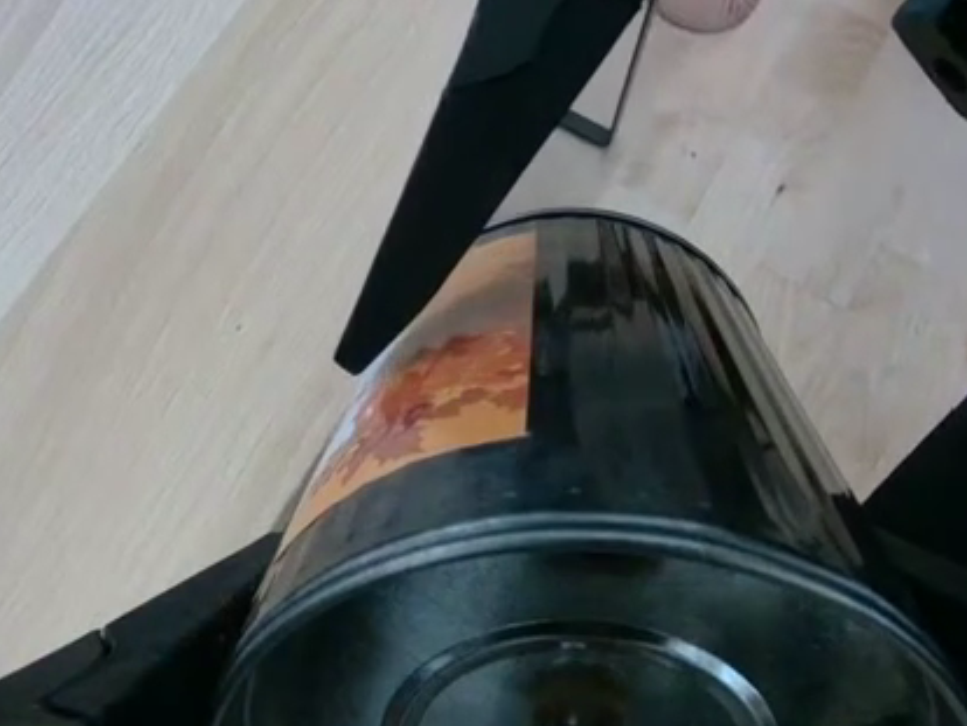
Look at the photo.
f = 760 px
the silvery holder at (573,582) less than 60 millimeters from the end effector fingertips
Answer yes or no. Yes.
